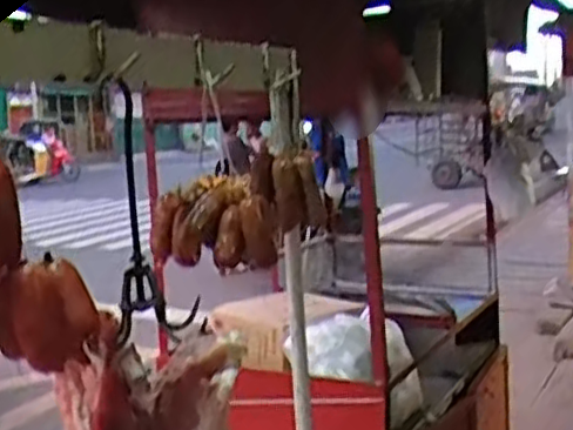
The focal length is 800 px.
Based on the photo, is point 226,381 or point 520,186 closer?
point 226,381

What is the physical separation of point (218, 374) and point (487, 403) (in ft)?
5.53

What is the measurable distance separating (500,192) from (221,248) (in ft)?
5.55

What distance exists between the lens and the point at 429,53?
2.20 m

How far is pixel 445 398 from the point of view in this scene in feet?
6.78

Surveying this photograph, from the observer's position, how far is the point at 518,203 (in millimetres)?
2424

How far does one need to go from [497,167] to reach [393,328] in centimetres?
70.8

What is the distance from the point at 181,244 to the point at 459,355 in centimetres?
149.8

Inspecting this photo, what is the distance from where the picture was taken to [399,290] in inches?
96.35

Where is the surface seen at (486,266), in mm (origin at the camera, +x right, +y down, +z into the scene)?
(619, 158, 2458)

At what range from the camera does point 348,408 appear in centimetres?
156.9

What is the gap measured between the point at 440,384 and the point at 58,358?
1.67 metres

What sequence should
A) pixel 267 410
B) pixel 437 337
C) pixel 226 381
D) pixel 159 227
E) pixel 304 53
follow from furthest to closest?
1. pixel 437 337
2. pixel 304 53
3. pixel 267 410
4. pixel 159 227
5. pixel 226 381

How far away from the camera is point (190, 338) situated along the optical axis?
68.9 centimetres

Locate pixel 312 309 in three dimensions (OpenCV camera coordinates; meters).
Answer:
(0.073, 0.262, 2.218)

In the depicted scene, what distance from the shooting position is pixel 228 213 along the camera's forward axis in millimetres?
814

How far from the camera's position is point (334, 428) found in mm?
1582

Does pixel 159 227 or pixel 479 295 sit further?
pixel 479 295

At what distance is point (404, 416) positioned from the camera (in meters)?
1.79

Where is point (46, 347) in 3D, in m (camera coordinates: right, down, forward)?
(-0.163, 0.090, 0.549)

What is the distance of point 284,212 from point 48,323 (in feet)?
1.40

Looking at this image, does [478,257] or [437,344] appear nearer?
[437,344]

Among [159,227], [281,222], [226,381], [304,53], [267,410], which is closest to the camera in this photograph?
[226,381]
